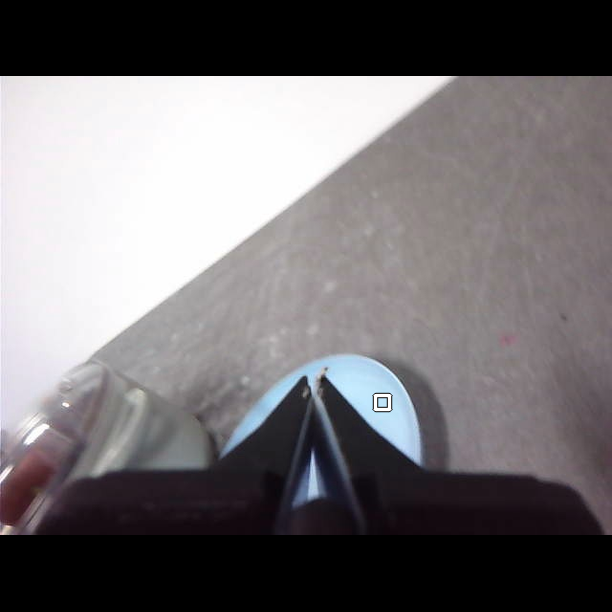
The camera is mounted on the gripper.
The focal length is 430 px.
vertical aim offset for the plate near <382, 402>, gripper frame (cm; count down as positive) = +11.4
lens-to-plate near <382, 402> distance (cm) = 32.5
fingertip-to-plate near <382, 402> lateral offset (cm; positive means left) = -5.3
